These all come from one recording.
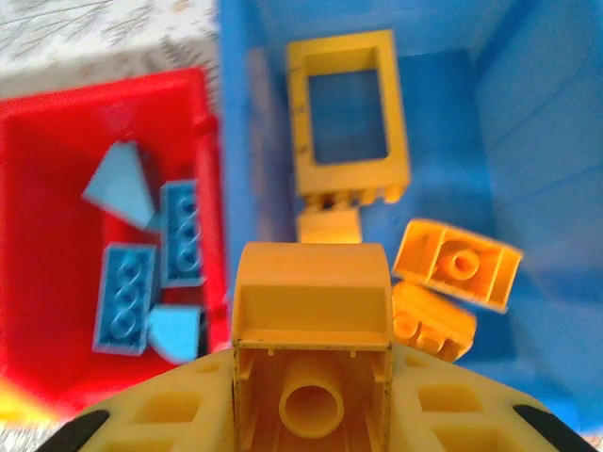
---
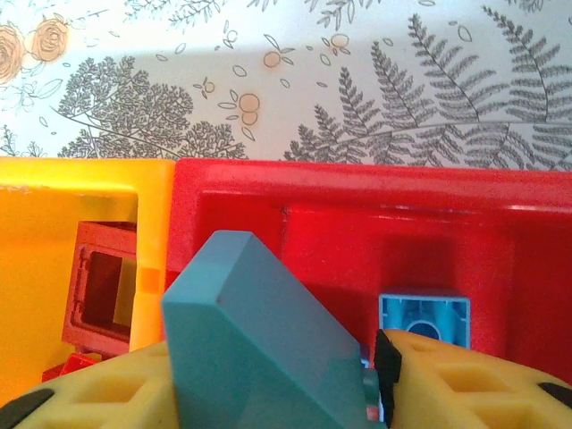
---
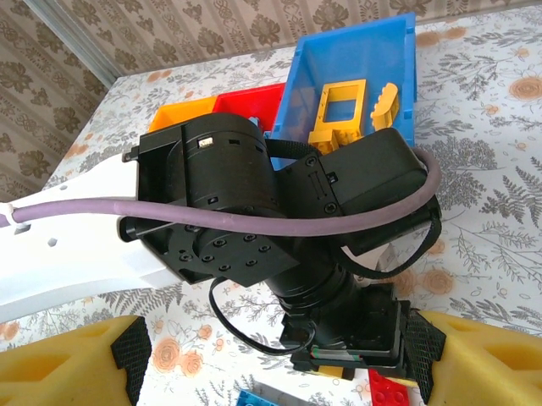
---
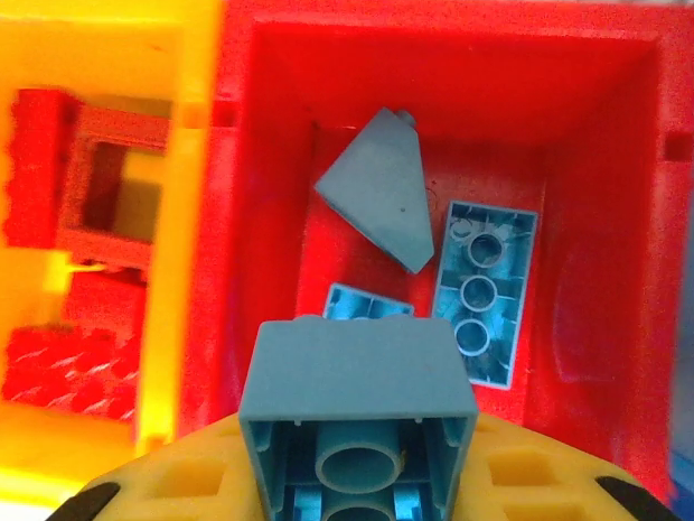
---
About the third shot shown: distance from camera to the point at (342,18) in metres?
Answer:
About 0.62 metres.
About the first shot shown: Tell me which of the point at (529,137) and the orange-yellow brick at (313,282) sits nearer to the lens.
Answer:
The orange-yellow brick at (313,282).
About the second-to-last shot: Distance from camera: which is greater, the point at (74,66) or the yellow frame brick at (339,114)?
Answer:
The point at (74,66).
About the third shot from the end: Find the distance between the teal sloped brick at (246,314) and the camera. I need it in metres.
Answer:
About 0.07 metres.
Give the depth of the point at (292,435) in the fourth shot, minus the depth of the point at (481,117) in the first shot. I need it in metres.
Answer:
-0.16 metres.
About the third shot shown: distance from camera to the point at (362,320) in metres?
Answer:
About 0.25 metres.
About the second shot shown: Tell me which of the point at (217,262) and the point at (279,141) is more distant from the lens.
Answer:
The point at (279,141).
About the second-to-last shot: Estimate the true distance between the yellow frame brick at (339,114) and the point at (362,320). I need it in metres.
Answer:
About 0.34 metres.
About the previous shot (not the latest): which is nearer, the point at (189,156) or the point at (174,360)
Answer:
The point at (189,156).
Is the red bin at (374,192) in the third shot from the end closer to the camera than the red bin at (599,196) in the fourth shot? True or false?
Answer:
True.
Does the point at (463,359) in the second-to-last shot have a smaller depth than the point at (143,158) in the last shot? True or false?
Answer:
True.
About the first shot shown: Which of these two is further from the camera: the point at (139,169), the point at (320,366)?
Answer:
The point at (139,169).
